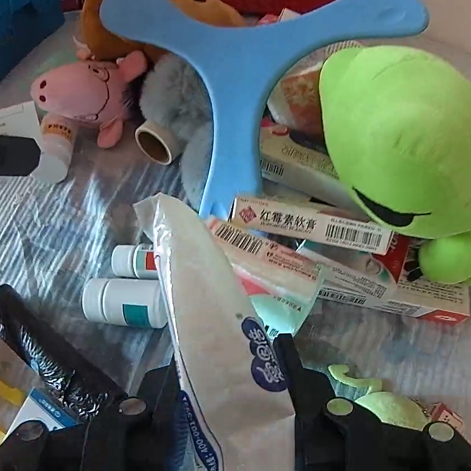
I'm about to grab the box at <314, 222>. How wide is it? (Unit: centimeters) Return JSON.

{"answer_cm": 2.2}

Find the distance between the box at <314, 222> and the camera. (Unit: centimeters) Return JSON.

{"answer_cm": 19.4}

